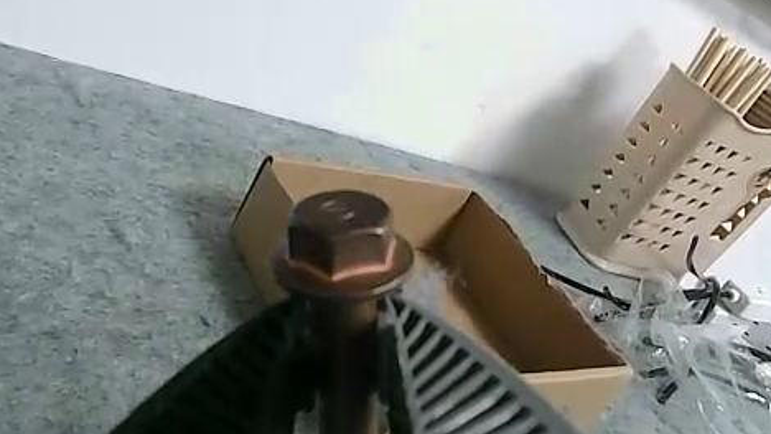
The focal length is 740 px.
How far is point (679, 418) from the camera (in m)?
0.471
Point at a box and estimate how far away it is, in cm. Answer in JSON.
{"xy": [496, 296], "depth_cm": 44.7}
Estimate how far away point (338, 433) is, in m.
0.126
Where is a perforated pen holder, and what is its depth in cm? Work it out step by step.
Pixel: (691, 169)
Opposite edges: (622, 272), (739, 117)
Size in pixels = sqrt((739 - 622)^2 + (272 - 117)^2) = 194 px
Actual size: about 15.6 cm
Distance = focal length * actual size / size in pixels = 740 * 15.6 / 194 = 59.5 cm
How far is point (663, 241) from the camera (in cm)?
60.7
